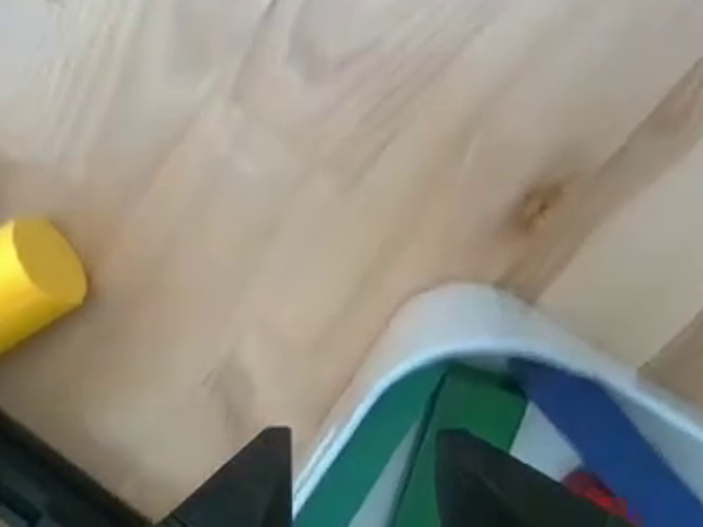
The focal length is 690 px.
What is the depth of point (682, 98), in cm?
16.9
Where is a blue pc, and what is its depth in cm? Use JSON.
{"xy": [596, 453], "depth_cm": 17.0}
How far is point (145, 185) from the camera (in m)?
0.199
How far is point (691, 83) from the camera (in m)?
0.167
